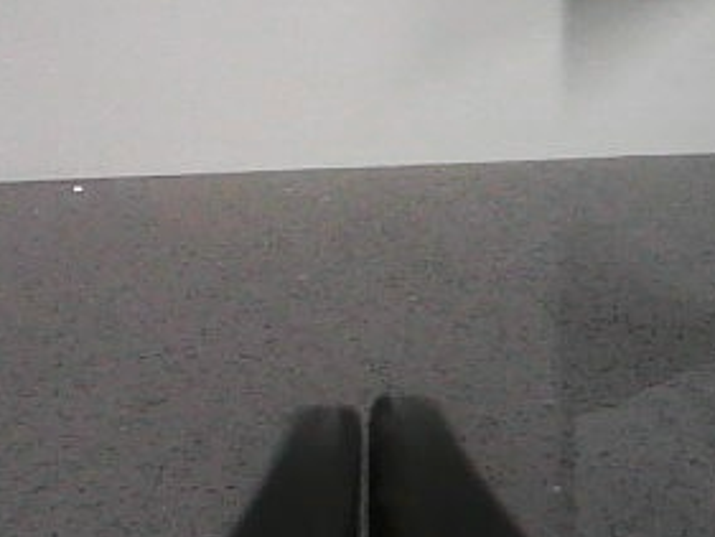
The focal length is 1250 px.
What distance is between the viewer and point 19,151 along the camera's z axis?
0.66 m

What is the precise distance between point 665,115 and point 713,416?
30.3cm

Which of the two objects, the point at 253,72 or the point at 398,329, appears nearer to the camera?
the point at 398,329

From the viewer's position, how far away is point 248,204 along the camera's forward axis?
60.5cm

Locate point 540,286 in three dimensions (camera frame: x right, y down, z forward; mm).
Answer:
(73, 7, 501)

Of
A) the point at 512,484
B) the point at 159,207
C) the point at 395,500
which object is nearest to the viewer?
the point at 395,500

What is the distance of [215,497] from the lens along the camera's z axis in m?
0.36

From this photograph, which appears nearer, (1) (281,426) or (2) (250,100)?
(1) (281,426)

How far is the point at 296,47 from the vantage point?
2.121ft

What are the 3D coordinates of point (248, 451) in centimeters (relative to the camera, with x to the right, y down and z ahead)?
(-3.2, 5.5, 38.4)

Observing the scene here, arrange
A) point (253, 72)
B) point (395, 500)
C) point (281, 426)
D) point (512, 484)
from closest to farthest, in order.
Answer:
point (395, 500) < point (512, 484) < point (281, 426) < point (253, 72)

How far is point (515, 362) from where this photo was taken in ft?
1.44

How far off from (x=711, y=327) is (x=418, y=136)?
24.4 cm

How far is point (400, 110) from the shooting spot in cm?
66.2

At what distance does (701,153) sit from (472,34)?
0.458 feet

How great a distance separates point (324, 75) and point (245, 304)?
19.9cm

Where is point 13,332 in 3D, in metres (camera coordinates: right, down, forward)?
(-0.127, 0.023, 0.473)

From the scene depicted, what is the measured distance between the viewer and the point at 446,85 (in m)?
0.66

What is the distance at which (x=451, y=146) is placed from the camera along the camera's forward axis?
0.67 meters

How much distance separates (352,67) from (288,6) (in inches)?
1.81

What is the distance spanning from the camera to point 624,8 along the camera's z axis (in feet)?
2.12

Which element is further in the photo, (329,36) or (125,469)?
(329,36)

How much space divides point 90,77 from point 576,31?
0.25m
